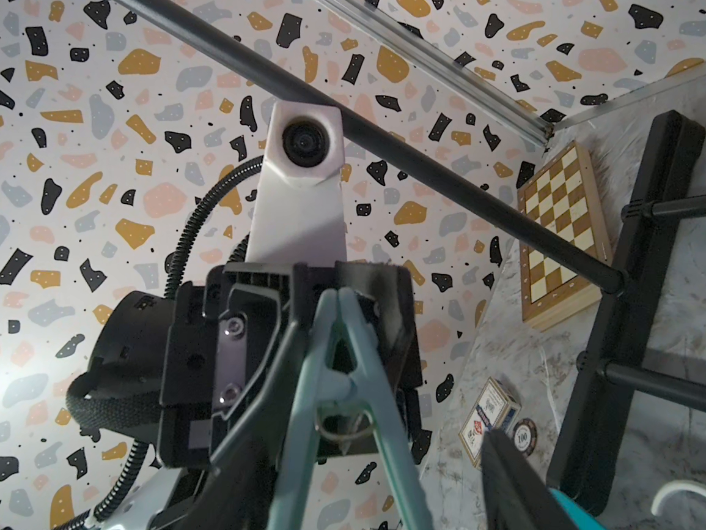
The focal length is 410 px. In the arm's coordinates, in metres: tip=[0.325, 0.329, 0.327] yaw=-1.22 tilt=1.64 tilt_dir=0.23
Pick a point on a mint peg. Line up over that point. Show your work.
Mint peg: at (341, 394)
Spot straight below the gripper: (377, 452)
Gap right in the image ≈ 0.006 m, after correcting for the viewing angle (in raw pixels, the point is left of the landing spot)
Gap up in the image ≈ 0.004 m
Image right, in the arm's axes = (cos(yaw), sin(yaw)) = (cos(-1.22), sin(-1.22)) = (0.344, -0.939)
Image up, in the arm's axes = (-sin(yaw), cos(yaw)) = (0.939, 0.344)
Move = gap right × image right + gap up × image up = 0.006 × (0.344, -0.939) + 0.004 × (0.939, 0.344) = (0.006, -0.004) m
Target = tip + move = (0.325, 0.329) + (0.006, -0.004) = (0.331, 0.325) m
Distance to move = √(0.006² + (-0.004)²) = 0.007 m
Lined up to begin with (within 0.02 m)? 0.007 < 0.02, so yes
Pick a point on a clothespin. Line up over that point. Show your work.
Clothespin: at (304, 425)
Spot straight below the gripper: (377, 452)
Gap right in the image ≈ -0.001 m
Gap up in the image ≈ -0.001 m
Image right, in the arm's axes = (cos(yaw), sin(yaw)) = (cos(-1.22), sin(-1.22)) = (0.344, -0.939)
Image up, in the arm's axes = (-sin(yaw), cos(yaw)) = (0.939, 0.344)
Move = gap right × image right + gap up × image up = -0.001 × (0.344, -0.939) + (-0.001) × (0.939, 0.344) = (-0.001, 0.001) m
Target = tip + move = (0.325, 0.329) + (-0.001, 0.001) = (0.324, 0.330) m
Distance to move = √((-0.001)² + 0.001²) = 0.001 m
Lined up to begin with (within 0.02 m)? 0.001 < 0.02, so yes
